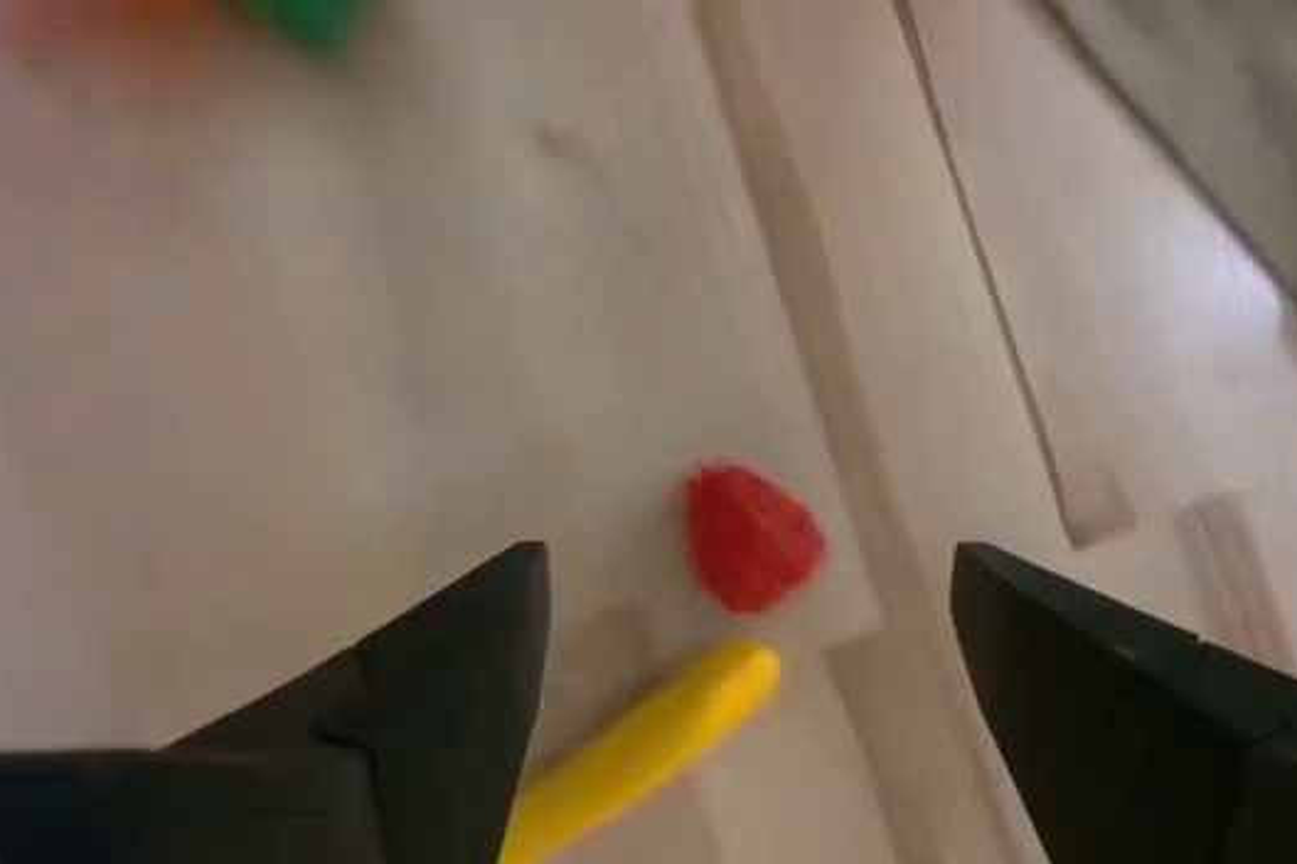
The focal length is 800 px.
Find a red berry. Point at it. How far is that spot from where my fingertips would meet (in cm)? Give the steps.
Where the fingertips would meet: at (776, 577), depth ≈ 10.9 cm
Red berry: at (751, 540), depth ≈ 13.8 cm
Forward = object depth - fingertip depth = 13.8 - 10.9 = 2.9 cm
Right of the fingertips ≈ -0.1 cm
Down from the fingertips ≈ -0.1 cm
Straight-line distance = √(forward² + right² + down²) = √(2.9² + (-0.1)² + (-0.1)²) = 2.9 cm
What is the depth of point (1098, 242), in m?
0.170
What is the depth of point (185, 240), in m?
0.138
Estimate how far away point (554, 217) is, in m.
0.150
